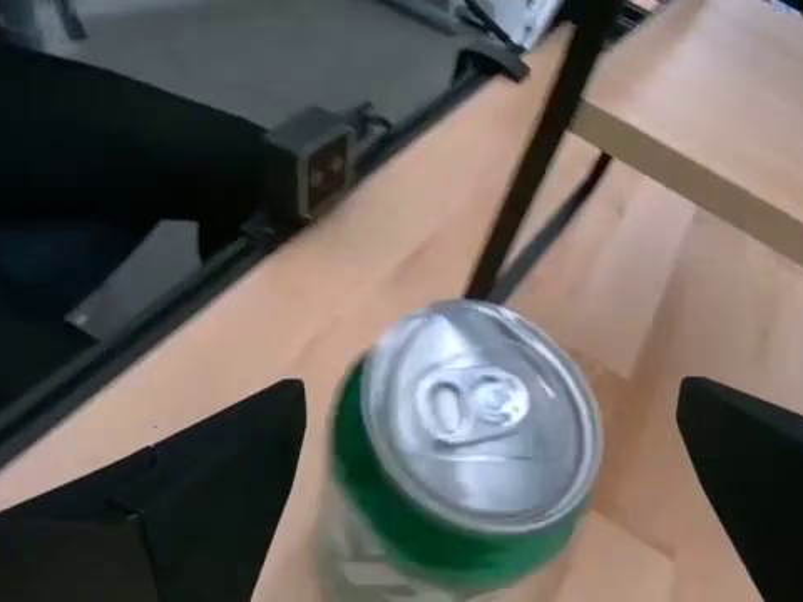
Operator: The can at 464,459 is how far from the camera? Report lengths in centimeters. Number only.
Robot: 11.1
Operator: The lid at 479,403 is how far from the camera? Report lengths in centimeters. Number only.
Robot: 11.9
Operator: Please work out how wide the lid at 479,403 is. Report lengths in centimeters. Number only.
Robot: 5.6
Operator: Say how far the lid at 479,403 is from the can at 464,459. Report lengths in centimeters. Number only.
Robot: 1.3
